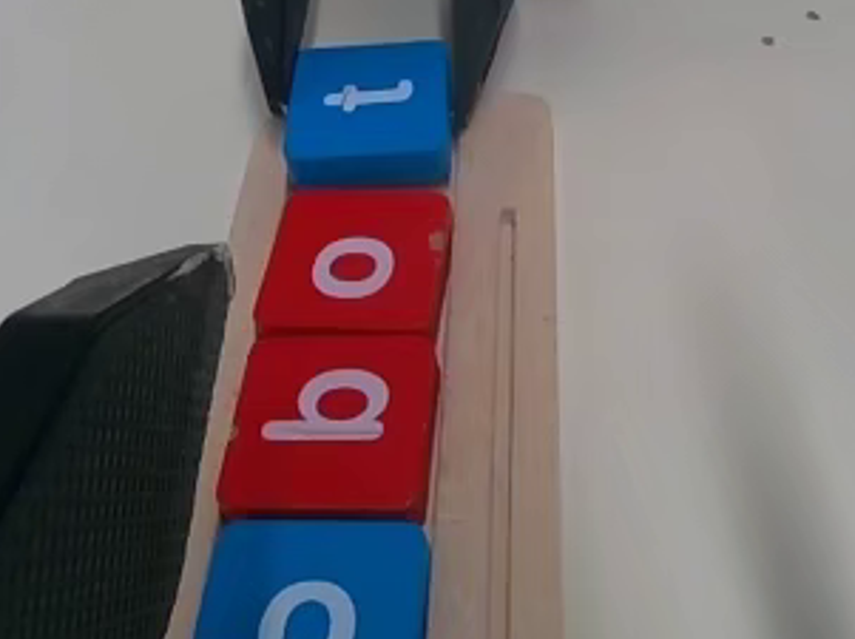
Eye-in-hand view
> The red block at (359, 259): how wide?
3.1 cm
